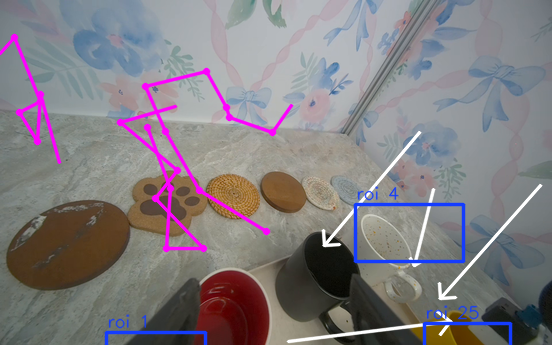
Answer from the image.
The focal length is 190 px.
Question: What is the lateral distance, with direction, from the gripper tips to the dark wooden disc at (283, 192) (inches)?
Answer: right 1.2 in

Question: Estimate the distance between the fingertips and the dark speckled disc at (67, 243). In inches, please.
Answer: approx. 11.2 in

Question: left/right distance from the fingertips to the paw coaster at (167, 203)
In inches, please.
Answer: left 6.7 in

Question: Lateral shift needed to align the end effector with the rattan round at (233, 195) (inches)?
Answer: left 2.8 in

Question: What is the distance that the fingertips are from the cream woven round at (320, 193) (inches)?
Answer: approx. 16.2 in

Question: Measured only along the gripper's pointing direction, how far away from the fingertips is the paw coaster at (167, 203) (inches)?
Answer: approx. 8.2 in

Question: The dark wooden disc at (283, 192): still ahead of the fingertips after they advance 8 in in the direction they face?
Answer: yes

